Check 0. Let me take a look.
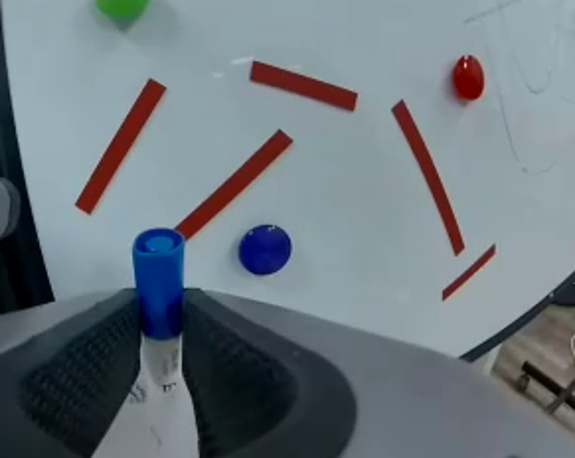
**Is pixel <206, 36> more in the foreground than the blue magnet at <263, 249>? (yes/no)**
Yes

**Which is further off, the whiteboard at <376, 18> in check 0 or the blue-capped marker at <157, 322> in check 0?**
The whiteboard is further.

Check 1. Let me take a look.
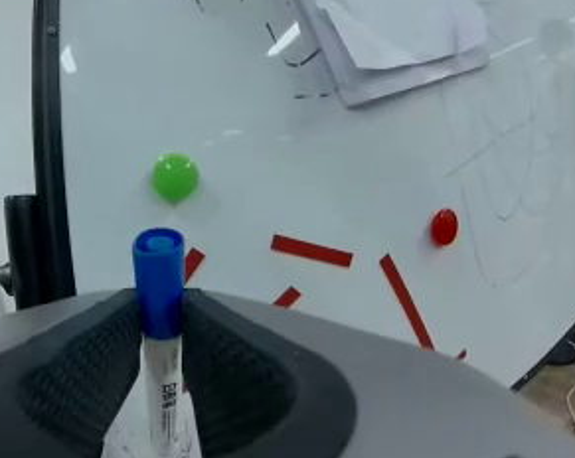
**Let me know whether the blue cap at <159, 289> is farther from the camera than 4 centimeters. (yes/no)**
Yes

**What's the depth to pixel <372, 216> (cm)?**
Roughly 23.9 centimeters.

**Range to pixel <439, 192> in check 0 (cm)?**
21.4 centimeters or so.

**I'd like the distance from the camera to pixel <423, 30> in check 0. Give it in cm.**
Estimated at 17.2 centimeters.

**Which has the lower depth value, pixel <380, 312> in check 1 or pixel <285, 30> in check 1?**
Pixel <285, 30> in check 1 is the nearer one.

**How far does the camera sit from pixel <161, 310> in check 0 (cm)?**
The depth is 10.6 centimeters.

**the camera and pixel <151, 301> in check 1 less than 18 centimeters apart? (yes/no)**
Yes

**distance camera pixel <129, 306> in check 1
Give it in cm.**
Pixel <129, 306> in check 1 sits about 9.7 centimeters away.

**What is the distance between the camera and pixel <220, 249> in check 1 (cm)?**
Around 19.5 centimeters.

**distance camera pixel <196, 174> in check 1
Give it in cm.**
The camera is 17.2 centimeters from pixel <196, 174> in check 1.

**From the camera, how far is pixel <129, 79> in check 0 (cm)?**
The camera is 11.8 centimeters from pixel <129, 79> in check 0.

